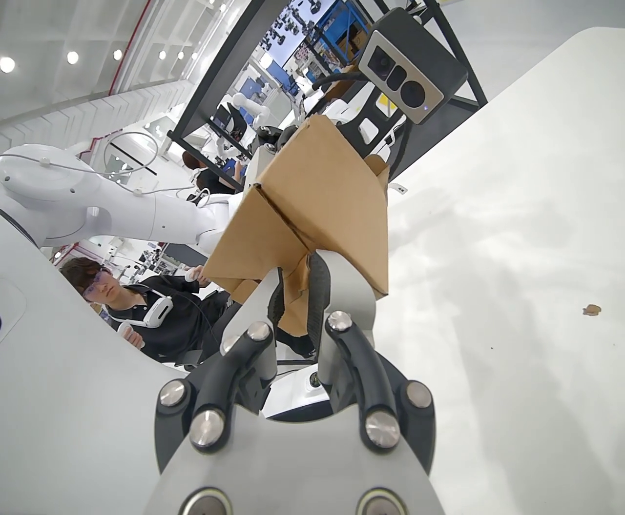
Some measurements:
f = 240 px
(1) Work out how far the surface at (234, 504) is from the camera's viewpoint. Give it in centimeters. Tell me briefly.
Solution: The depth of the surface at (234, 504) is 4.5 cm.
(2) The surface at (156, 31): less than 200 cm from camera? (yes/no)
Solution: No.
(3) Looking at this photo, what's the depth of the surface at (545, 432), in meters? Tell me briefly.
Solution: The camera sees the surface at (545, 432) at a depth of 0.178 m.
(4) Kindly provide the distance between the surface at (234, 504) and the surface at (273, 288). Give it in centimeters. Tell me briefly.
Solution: A string stretched from the surface at (234, 504) to the surface at (273, 288) would measure 7.0 cm.
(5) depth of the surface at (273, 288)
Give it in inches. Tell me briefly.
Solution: From the viewpoint of this photo, the surface at (273, 288) is 4.2 in away.
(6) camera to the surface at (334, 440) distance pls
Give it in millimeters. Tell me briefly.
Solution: The distance between the lens and the surface at (334, 440) is 59 mm.
